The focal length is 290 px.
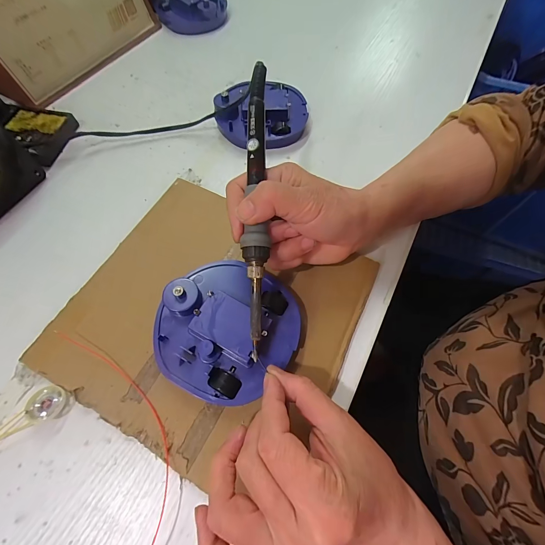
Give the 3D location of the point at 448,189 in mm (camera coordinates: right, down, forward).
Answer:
(158, -74, 258)

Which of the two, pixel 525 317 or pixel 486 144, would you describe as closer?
pixel 486 144

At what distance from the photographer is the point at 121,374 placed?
22.2 cm

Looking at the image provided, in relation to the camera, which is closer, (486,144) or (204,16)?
(486,144)

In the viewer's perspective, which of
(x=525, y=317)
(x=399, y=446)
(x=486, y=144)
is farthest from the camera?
(x=399, y=446)

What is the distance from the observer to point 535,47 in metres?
0.70

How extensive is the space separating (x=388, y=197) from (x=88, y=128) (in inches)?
14.56

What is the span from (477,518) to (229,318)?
277mm

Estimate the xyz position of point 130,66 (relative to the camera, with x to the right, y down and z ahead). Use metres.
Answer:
(-0.197, -0.286, 0.399)

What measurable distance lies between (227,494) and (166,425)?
76mm

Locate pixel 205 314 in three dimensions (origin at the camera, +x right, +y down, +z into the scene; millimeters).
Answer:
(-51, 32, 218)

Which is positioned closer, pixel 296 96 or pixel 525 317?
pixel 525 317

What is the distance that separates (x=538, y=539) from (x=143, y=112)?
1.891 feet

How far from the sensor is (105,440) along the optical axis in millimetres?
210

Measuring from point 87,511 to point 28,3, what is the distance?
497 millimetres

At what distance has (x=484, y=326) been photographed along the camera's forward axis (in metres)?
0.30

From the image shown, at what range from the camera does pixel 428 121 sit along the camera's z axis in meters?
1.09

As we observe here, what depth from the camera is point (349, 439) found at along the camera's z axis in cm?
17.2

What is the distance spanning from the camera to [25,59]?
1.115 feet

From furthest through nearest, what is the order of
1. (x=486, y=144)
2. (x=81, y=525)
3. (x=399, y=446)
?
1. (x=399, y=446)
2. (x=486, y=144)
3. (x=81, y=525)

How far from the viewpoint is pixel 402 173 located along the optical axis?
0.25 m

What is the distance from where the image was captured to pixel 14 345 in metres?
0.26

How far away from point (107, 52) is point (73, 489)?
1.668 feet
